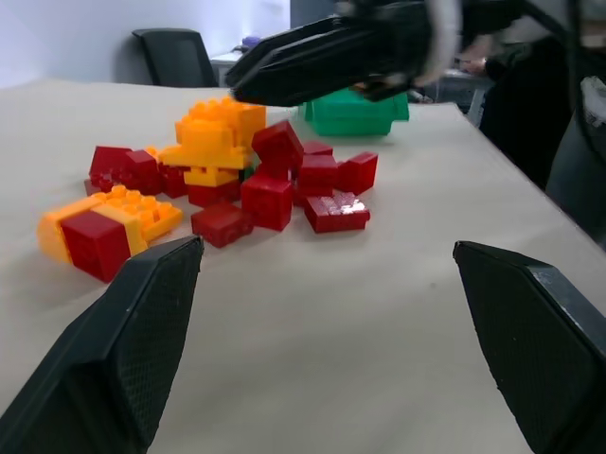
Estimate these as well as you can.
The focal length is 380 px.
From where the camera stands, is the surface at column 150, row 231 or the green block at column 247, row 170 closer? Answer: the surface at column 150, row 231
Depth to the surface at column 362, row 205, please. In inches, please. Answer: 10.9 in
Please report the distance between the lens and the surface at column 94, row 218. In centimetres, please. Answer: 21.8 cm
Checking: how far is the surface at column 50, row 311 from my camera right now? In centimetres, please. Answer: 19.8 cm
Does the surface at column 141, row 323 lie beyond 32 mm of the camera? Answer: yes
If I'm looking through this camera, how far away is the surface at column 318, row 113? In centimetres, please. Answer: 45.7 cm
